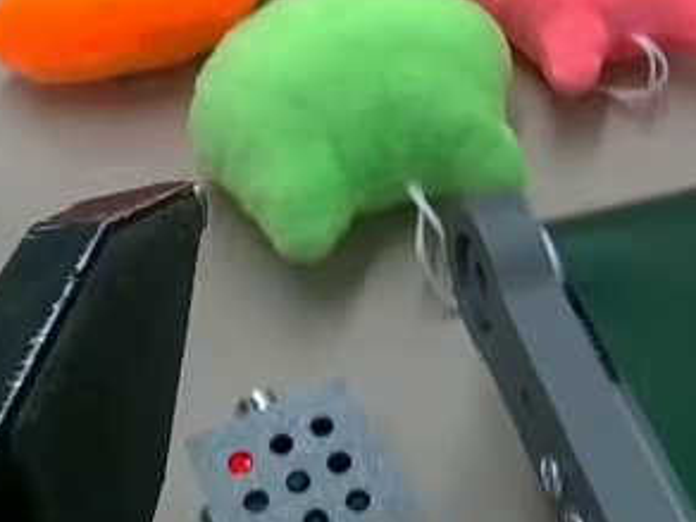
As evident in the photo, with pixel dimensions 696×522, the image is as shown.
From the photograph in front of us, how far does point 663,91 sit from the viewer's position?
31.5 centimetres

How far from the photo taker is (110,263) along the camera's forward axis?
0.07 meters

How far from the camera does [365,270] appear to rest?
27.4cm

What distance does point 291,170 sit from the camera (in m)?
0.25

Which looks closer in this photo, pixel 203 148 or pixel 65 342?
pixel 65 342

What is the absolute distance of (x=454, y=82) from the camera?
0.26 m

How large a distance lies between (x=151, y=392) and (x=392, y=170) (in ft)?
0.60

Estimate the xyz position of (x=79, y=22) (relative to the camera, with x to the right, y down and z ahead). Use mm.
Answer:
(-83, -75, 298)

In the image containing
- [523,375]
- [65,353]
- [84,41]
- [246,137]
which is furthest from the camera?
[84,41]

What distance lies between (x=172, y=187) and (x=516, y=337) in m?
0.10

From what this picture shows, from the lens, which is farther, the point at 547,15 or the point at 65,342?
the point at 547,15

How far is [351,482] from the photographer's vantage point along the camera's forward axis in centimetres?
20.4

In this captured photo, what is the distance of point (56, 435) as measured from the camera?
2.56 inches

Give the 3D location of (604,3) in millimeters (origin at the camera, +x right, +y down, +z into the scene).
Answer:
(83, -84, 297)

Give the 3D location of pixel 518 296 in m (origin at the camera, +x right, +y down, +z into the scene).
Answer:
(0.035, 0.007, 0.191)

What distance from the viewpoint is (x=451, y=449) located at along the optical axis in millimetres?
239

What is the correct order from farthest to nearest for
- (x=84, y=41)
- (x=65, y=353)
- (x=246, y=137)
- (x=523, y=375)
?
(x=84, y=41), (x=246, y=137), (x=523, y=375), (x=65, y=353)

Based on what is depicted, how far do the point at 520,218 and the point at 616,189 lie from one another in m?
0.10

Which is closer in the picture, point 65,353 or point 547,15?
point 65,353

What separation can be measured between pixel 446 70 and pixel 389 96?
0.02 meters

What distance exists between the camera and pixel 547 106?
31.3 cm

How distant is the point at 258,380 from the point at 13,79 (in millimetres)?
147

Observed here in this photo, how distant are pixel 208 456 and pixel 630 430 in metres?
0.09
